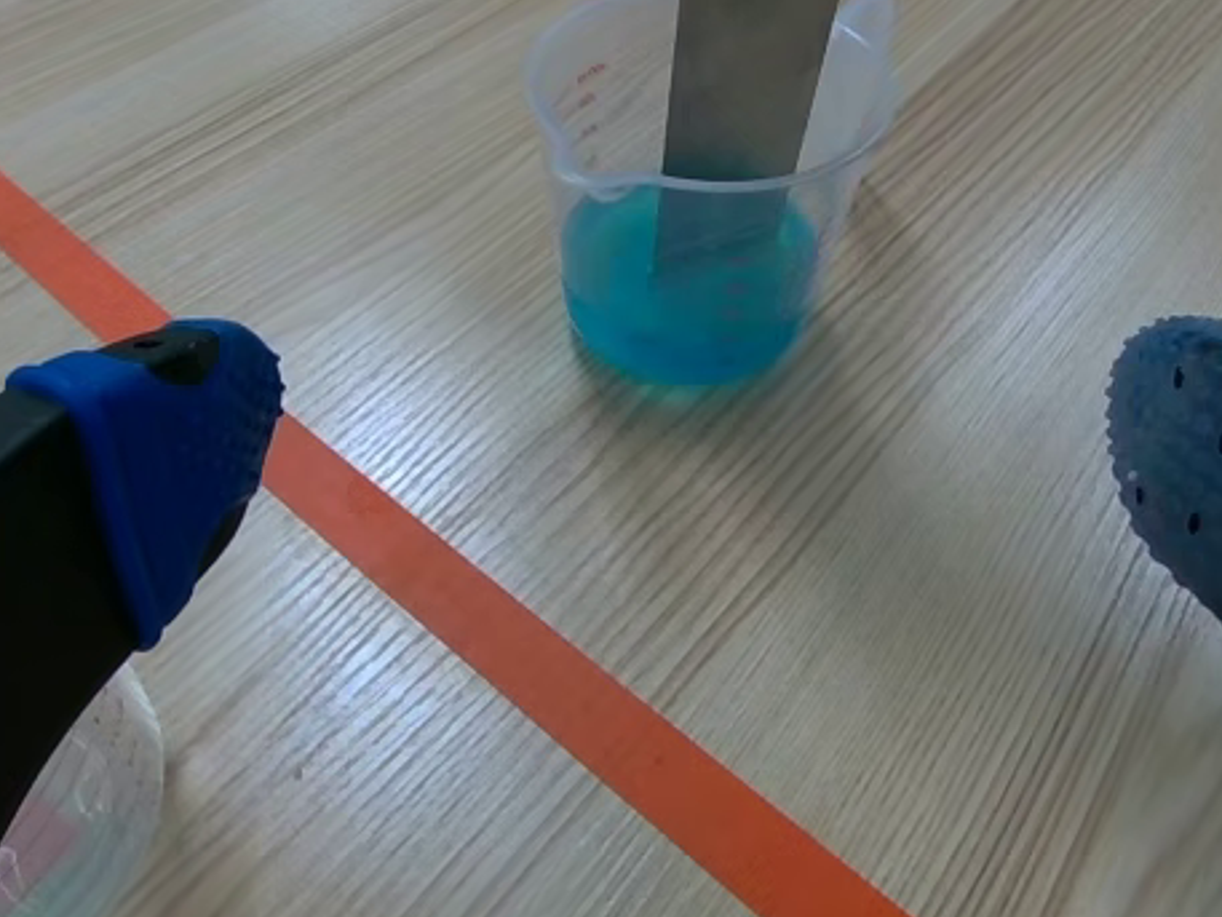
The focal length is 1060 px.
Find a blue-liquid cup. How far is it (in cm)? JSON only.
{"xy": [691, 274], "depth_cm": 27.5}
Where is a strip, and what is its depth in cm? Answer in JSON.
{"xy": [779, 872], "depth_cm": 22.3}
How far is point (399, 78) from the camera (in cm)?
42.1
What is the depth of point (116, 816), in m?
0.214
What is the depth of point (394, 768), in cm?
23.7
